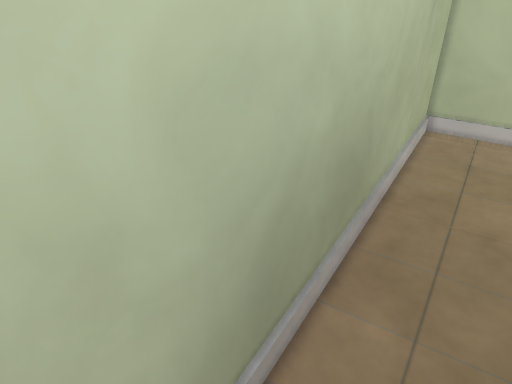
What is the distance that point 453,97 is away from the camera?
2147 millimetres

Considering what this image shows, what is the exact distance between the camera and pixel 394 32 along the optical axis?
3.787ft

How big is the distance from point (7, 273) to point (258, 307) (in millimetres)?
564

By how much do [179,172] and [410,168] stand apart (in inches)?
64.27

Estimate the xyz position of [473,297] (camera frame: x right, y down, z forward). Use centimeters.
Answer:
(64.6, 31.4, 113.6)

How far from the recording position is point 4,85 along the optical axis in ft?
0.902

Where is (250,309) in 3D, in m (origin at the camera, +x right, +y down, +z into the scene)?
(-0.011, 0.238, 0.773)

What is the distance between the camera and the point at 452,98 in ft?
7.059

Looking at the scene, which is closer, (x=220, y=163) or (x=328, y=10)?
(x=220, y=163)

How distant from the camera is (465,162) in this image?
191.5 cm

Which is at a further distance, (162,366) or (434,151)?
(434,151)

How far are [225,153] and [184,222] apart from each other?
4.52 inches

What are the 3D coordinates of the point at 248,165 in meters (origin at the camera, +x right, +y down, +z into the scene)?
(-0.012, -0.042, 0.609)

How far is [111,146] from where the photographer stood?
1.214ft

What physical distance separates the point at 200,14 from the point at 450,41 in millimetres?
2042

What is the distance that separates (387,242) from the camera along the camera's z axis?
136.4 cm

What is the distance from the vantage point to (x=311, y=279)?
42.40 inches

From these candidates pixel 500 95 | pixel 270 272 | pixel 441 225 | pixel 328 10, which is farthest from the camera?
pixel 500 95

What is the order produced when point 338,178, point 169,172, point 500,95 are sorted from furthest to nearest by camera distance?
point 500,95 → point 338,178 → point 169,172

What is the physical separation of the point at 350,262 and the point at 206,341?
742 millimetres

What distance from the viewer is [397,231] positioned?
142.0 centimetres

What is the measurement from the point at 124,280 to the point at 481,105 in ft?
7.324
